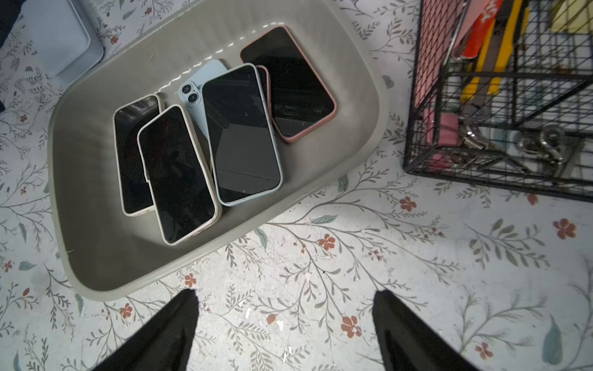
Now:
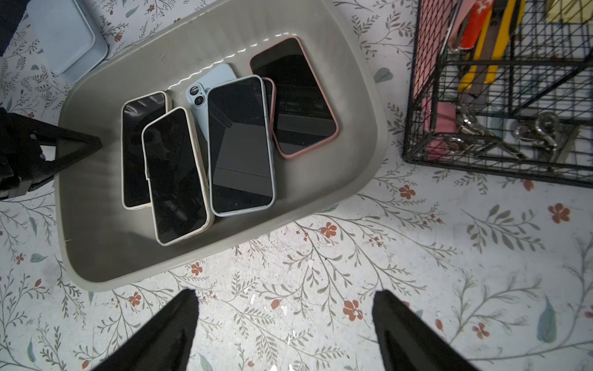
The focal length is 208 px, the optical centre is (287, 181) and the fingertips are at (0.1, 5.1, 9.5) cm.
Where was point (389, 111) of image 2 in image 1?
[390, 119]
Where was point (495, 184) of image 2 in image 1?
[499, 197]
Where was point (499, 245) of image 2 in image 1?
[502, 261]
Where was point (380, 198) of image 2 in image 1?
[380, 209]
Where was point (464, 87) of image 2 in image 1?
[467, 98]
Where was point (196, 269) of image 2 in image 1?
[190, 281]
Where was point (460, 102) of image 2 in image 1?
[463, 112]
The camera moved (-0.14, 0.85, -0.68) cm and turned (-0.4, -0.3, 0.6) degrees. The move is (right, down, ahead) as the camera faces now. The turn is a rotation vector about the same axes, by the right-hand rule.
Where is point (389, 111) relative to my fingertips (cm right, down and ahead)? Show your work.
In image 1: (390, 119)
Lens distortion: small
Corrected for the turn = (390, 119) rotated by (0.4, 0.3, -0.6) degrees = (391, 116)
Shift in y = 116 - 111 = 5 px, too small to triangulate
Depth by eye ≈ 24.6 cm
Right of the camera ≈ 12.2 cm
Down from the camera ≈ -7.8 cm
From the fingertips = (right, down, depth) - fingertips = (12.2, -7.8, 24.6) - (0.1, 5.1, 9.5) = (12.1, -12.9, 15.1) cm
Between the fingers? no
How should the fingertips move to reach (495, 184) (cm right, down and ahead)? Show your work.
In image 1: (499, 197)
Lens distortion: small
Corrected for the turn = (499, 197) rotated by (0.4, 0.3, -0.6) degrees = (501, 193)
Shift in y = 193 - 184 = 9 px, too small to triangulate
Depth by eye ≈ 20.9 cm
Right of the camera ≈ 21.1 cm
Down from the camera ≈ 0.2 cm
From the fingertips = (right, down, depth) - fingertips = (21.1, 0.2, 20.9) - (0.1, 5.1, 9.5) = (21.0, -4.9, 11.4) cm
Between the fingers? no
